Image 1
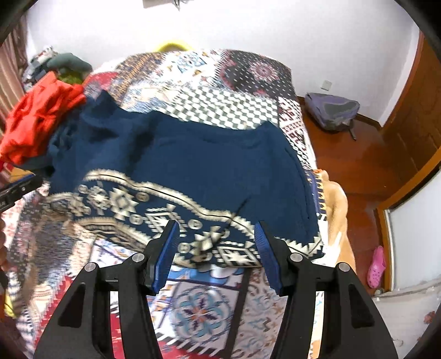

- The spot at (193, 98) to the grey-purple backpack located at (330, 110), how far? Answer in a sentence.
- It's about 1.067 m.
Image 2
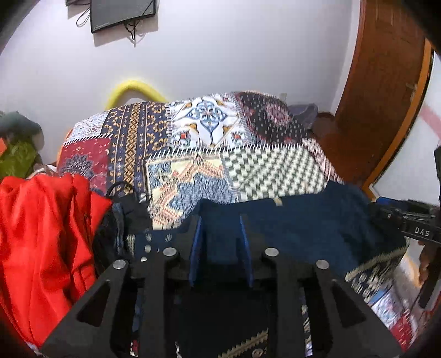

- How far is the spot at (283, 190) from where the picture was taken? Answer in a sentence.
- It's about 0.342 m away.
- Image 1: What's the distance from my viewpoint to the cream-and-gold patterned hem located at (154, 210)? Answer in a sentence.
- It's about 0.178 m away.
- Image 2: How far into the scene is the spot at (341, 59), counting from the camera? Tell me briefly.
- Somewhere near 1.122 m.
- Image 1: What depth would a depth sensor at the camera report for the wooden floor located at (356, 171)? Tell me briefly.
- Looks like 0.870 m.
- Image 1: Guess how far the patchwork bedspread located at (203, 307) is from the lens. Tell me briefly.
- Maybe 0.126 m.
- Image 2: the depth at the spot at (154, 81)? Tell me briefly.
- Approximately 0.926 m.
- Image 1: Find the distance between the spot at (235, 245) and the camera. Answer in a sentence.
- That's 0.158 m.
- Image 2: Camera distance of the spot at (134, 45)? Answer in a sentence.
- The camera is 0.681 m from the spot at (134, 45).
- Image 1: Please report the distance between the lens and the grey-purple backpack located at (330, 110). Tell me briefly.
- About 0.921 m from the camera.
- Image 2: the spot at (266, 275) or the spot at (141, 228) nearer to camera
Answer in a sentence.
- The spot at (266, 275) is closest.
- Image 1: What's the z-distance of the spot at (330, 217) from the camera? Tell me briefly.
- Approximately 0.201 m.
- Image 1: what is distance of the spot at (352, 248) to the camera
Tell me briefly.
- Roughly 0.629 m.
